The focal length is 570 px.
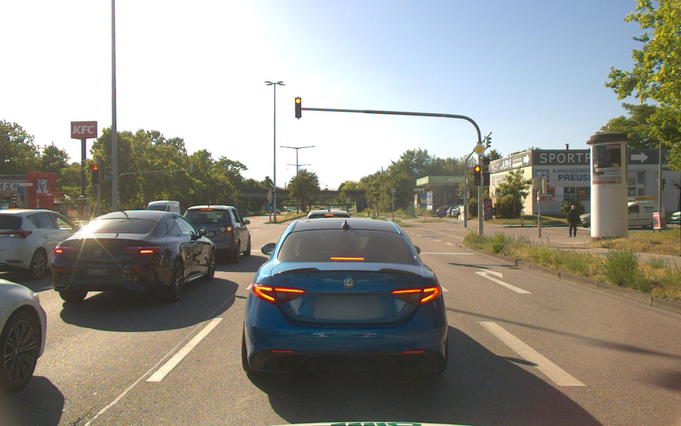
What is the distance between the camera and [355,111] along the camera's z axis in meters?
24.7

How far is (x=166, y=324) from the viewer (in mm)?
7667

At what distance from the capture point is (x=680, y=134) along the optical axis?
1754cm

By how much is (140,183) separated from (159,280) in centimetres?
6891

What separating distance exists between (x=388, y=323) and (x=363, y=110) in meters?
20.7

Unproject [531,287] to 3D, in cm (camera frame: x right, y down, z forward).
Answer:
(382, 153, 1180)

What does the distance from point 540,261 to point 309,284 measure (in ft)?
41.6

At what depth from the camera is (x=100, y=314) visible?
8320 mm

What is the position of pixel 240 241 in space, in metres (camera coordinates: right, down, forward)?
(-3.05, 0.88, 16.56)

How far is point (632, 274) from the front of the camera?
10895mm

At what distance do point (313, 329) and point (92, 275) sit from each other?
5.28 metres

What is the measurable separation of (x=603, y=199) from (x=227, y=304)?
59.6 feet

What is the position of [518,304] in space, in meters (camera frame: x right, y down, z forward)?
(2.87, 1.50, 9.51)

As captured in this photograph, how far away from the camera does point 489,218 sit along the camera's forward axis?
5590 cm

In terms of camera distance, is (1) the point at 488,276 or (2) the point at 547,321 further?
(1) the point at 488,276

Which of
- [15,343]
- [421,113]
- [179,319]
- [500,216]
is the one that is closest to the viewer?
[15,343]

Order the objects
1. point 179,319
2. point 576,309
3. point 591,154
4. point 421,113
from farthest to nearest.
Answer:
point 421,113
point 591,154
point 576,309
point 179,319

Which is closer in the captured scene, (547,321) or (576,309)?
(547,321)

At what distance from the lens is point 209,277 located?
40.1 ft

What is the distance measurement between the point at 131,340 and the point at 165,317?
4.53 feet

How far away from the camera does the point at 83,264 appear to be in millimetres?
8364

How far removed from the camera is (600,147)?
2262 cm

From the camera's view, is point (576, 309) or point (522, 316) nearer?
point (522, 316)
